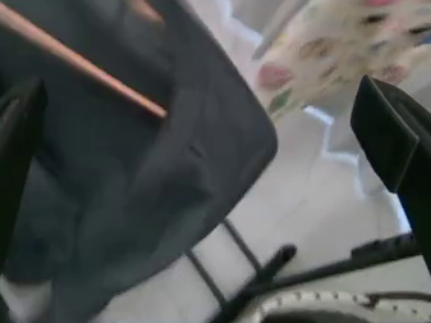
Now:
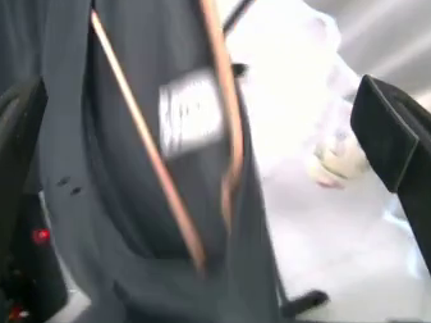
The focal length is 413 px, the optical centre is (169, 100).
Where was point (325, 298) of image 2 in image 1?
[293, 250]
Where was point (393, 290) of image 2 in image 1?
[348, 219]
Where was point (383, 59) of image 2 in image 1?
[274, 12]
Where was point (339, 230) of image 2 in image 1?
[285, 182]
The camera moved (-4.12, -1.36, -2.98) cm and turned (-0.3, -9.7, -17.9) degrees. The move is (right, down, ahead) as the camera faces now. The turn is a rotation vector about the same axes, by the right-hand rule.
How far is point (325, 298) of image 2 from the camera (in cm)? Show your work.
Same point in image 1: (293, 250)
Lens distortion: small
With the camera's turn undone = (293, 250) rotated by (0.3, 9.7, 17.9) degrees = (316, 300)
Disparity in x = 316 - 325 = -9 px, too small to triangulate
Estimated depth ≈ 111.6 cm
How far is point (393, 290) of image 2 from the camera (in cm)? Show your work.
Same point in image 1: (348, 219)
Lens distortion: small
With the camera's turn undone = (348, 219) rotated by (0.3, 9.7, 17.9) degrees = (386, 291)
Disparity in x = 386 - 393 = -7 px, too small to triangulate
Estimated depth ≈ 121.8 cm
